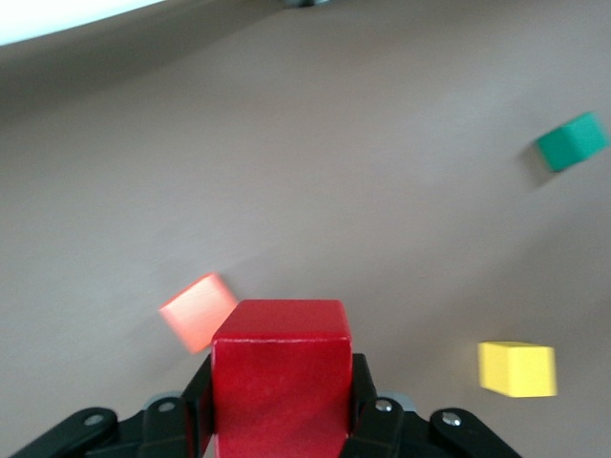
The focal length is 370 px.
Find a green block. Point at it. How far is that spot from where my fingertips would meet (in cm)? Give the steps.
Where the fingertips would meet: at (285, 372), depth: about 16.4 cm
Green block: at (578, 138), depth: about 44.8 cm
Forward = object depth - fingertip depth = 44.8 - 16.4 = 28.4 cm
Right of the fingertips: about 34.0 cm
Down from the fingertips: about -17.8 cm
Distance = sqrt(forward^2 + right^2 + down^2) = sqrt(28.4^2 + 34.0^2 + (-17.8)^2) = 47.7 cm
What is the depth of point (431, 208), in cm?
43.8
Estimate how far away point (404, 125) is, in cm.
44.8
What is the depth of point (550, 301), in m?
0.458
